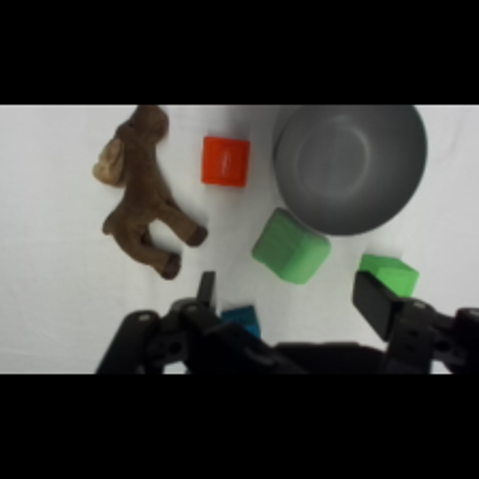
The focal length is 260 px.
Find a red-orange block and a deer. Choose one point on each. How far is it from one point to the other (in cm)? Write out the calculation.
Red-orange block: pixel (225, 161), depth ≈ 31.3 cm
Deer: pixel (146, 193), depth ≈ 32.1 cm
Difference across the image ≈ 10.6 cm
Depth difference = 32.1 - 31.3 = 0.8 cm
Distance = √(difference across the image² + depth difference²) = √(10.6² + 0.8²) = 10.6 cm
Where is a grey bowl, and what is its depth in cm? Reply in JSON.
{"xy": [347, 165], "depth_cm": 35.7}
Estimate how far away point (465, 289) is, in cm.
41.7
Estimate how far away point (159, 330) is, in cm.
10.1
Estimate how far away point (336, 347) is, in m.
0.09
